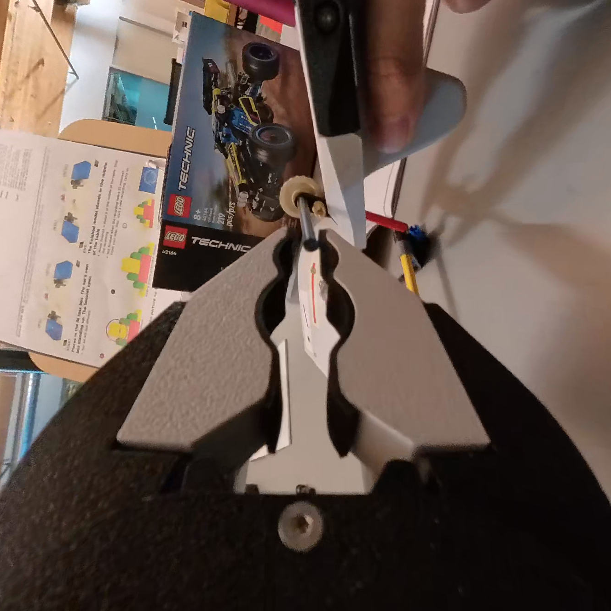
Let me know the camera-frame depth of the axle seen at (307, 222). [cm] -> 15.4cm
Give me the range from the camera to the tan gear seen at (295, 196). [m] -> 0.171m
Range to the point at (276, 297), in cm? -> 10.6cm
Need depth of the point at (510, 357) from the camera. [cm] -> 14.7cm
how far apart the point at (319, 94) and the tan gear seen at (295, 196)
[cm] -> 6.0cm
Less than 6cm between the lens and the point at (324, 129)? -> no
